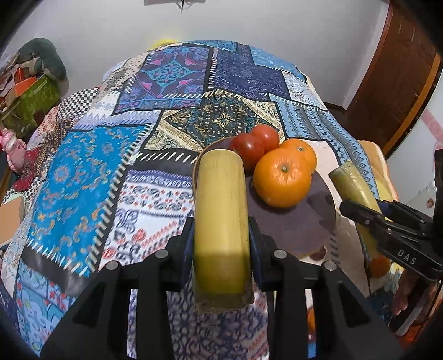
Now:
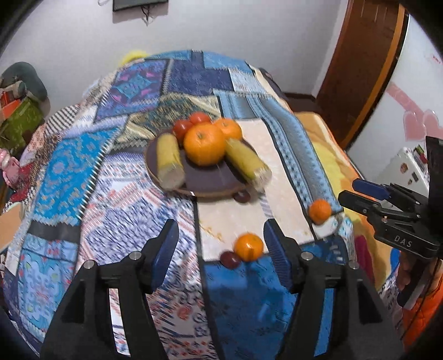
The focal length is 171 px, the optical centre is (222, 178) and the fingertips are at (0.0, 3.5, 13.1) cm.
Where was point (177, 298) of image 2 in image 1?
out of view
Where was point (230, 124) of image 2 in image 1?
[306, 149]
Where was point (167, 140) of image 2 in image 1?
[231, 163]
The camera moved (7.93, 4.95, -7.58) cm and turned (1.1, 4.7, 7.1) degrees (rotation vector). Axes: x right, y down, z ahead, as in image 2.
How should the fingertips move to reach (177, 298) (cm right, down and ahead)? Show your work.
Same point in image 1: out of view, so can't triangulate
Depth by eye: about 13.7 cm
Right of the camera: about -4.5 cm
Down from the camera: about 12.1 cm
From the fingertips = (right, down, depth) - fingertips = (-4.5, 12.1, 13.7) - (0.0, 3.5, 13.1) = (-4.5, 8.6, 0.6) cm
Would the fingertips close on that exact spot? no
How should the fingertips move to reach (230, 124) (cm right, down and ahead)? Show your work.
Same point in image 1: (306, 149)
Lens distortion: too large to triangulate
Depth by eye: about 29.9 cm
Right of the camera: about 1.5 cm
Down from the camera: about -9.9 cm
From the fingertips = (right, down, depth) - fingertips = (1.5, -9.9, 29.9) - (0.0, 3.5, 13.1) = (1.5, -13.4, 16.8) cm
Would the fingertips close on that exact spot? no
